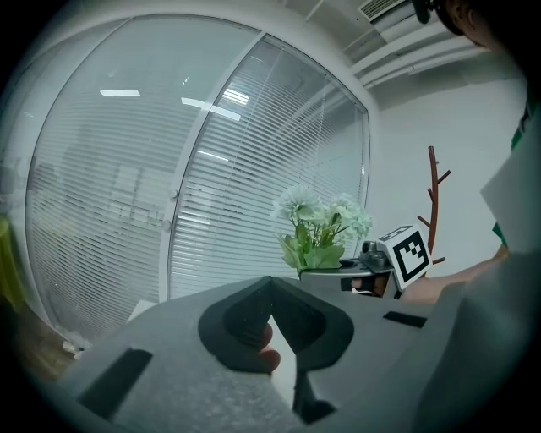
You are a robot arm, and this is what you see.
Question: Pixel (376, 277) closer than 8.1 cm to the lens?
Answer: no

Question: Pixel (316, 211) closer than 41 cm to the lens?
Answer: yes

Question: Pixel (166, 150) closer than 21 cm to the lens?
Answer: no

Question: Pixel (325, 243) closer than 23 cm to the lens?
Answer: yes

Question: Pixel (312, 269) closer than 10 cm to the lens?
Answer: no

